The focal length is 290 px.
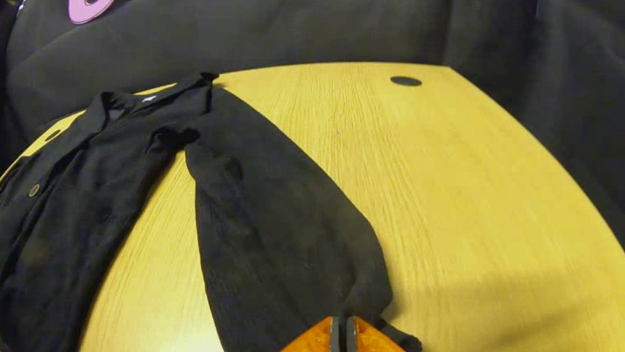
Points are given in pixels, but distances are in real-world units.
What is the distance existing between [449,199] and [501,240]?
0.062 m

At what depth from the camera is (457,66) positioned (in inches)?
28.97

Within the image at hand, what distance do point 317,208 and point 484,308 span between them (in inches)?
5.78

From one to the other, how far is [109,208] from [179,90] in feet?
0.987

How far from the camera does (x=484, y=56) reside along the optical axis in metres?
0.705

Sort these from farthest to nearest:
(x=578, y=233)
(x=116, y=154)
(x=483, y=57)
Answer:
(x=483, y=57), (x=116, y=154), (x=578, y=233)

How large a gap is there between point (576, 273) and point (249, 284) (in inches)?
10.37

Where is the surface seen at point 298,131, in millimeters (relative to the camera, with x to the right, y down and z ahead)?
(-17, -62, 345)

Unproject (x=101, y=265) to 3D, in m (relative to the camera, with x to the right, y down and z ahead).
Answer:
(-0.184, 0.073, 0.189)

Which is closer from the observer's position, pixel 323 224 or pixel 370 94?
pixel 323 224

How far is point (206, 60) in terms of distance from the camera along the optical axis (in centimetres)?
73.7

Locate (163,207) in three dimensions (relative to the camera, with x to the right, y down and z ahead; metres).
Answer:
(-0.140, 0.026, 0.247)

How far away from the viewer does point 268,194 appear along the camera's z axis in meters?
0.237

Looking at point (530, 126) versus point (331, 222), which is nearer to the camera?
point (331, 222)

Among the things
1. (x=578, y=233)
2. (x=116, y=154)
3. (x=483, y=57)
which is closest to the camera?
(x=578, y=233)

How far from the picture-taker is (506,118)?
384 millimetres

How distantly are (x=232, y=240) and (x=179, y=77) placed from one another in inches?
29.96

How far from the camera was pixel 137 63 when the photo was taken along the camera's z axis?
70.6 centimetres

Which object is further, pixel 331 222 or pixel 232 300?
pixel 331 222

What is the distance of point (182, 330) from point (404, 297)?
14.8 centimetres

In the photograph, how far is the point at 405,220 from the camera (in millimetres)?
219

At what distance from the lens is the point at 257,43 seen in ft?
2.352

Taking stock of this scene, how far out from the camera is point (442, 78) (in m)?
0.547
